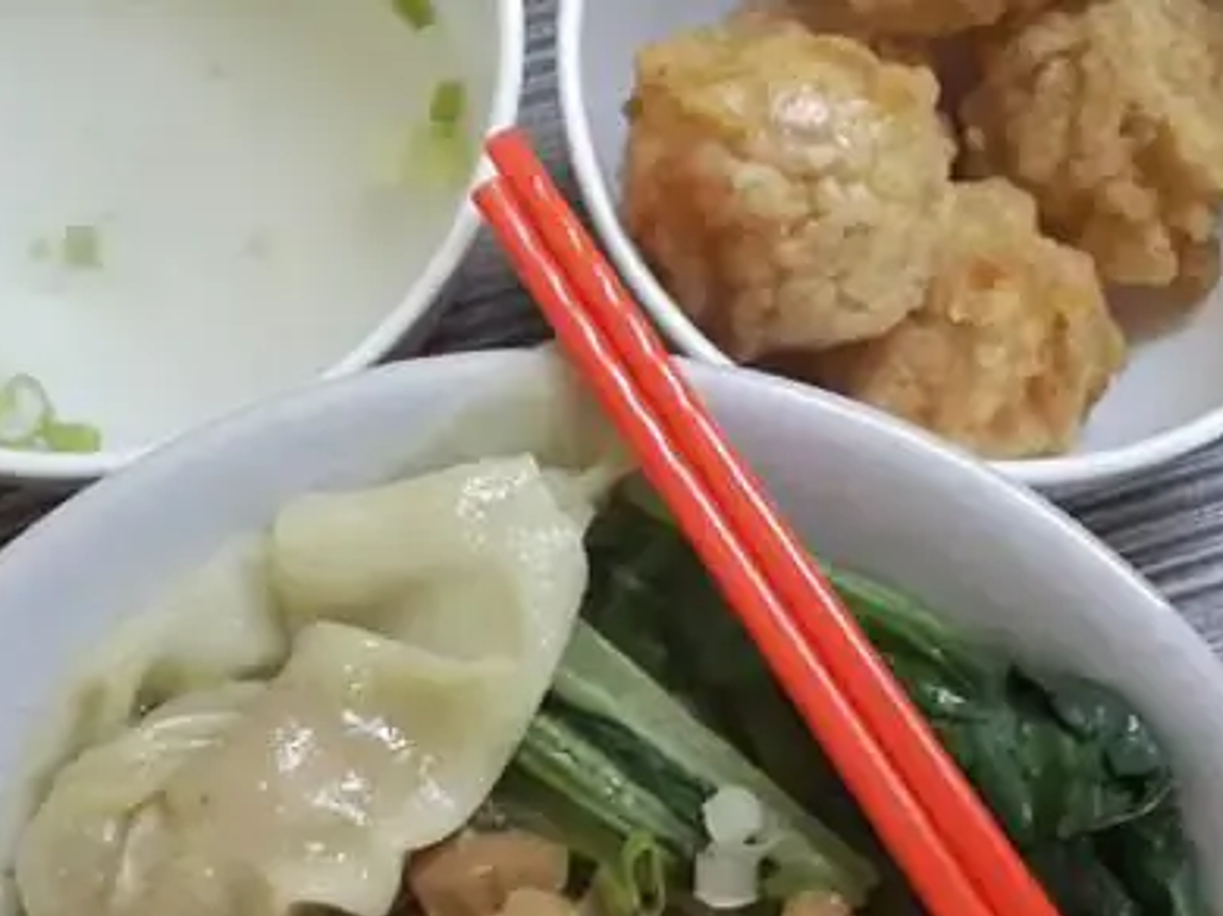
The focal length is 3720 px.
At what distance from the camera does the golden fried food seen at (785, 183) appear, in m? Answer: Roughly 0.406 metres.
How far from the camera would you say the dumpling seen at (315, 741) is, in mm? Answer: 395 millimetres from the camera.
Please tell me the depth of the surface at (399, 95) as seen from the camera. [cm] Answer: That's 45.2 centimetres.
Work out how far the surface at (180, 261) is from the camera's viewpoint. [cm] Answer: 45.0 centimetres from the camera.
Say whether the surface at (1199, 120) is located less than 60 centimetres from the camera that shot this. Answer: Yes.
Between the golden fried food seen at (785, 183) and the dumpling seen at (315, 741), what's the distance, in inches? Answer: Estimated: 3.2 inches.
